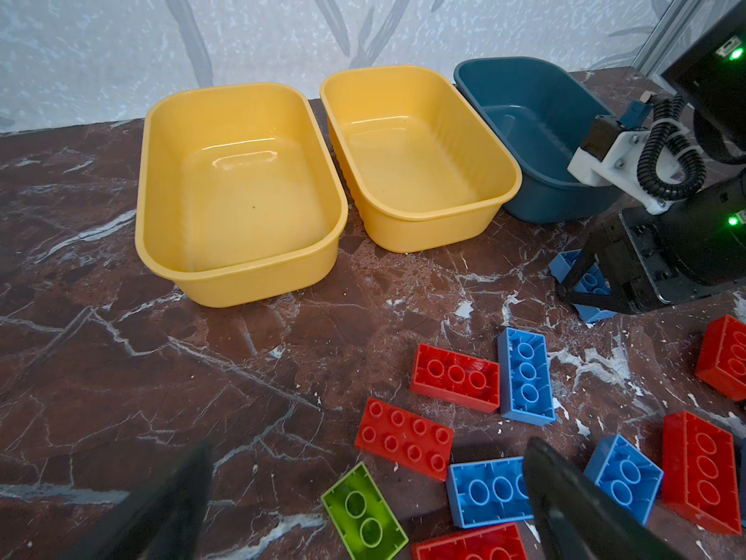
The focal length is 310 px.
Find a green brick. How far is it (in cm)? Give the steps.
Location: (354, 502)
Edges: (339, 532), (386, 503)
Apparent span = √((386 − 339)² + (532 − 503)²) = 55 px
Real span ≈ 3.2 cm
Distance = focal length × real span ÷ apparent span = 310 × 3.2 ÷ 55 = 18.0 cm
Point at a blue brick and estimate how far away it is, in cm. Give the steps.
Location: (525, 397)
Edges: (524, 331), (528, 422)
Apparent span = √((528 − 524)² + (422 − 331)²) = 91 px
Real span ≈ 6.9 cm
Distance = focal length × real span ÷ apparent span = 310 × 6.9 ÷ 91 = 23.5 cm
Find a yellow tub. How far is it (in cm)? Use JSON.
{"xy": [242, 201], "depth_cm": 34.4}
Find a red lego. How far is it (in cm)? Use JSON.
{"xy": [699, 491], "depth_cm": 21.1}
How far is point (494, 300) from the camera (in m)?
0.30
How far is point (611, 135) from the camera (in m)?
0.25
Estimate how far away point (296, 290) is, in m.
0.29
